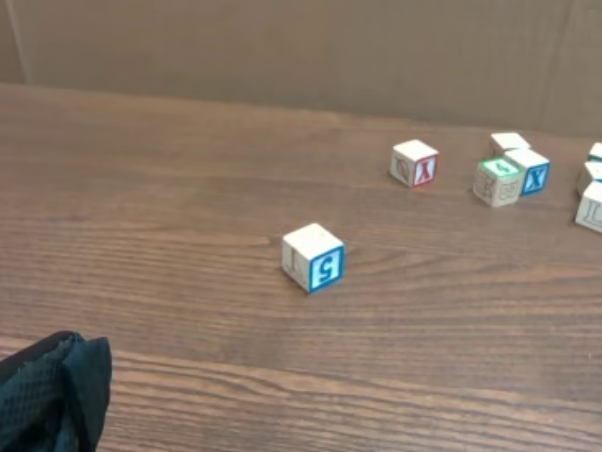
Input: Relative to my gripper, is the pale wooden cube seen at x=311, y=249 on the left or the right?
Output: The pale wooden cube seen at x=311, y=249? left.
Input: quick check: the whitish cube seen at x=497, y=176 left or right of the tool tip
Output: From what I can see, right.
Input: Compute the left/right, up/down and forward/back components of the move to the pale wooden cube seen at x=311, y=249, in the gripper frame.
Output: The gripper should go 2.9 centimetres to the left, 12.6 centimetres down and 22.3 centimetres forward.
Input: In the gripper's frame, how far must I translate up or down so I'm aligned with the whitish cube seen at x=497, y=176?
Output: The gripper's vertical error to the whitish cube seen at x=497, y=176, expressed in its own frame, is 12.8 centimetres down.
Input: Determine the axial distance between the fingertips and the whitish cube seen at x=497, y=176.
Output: Around 33.6 centimetres to go.
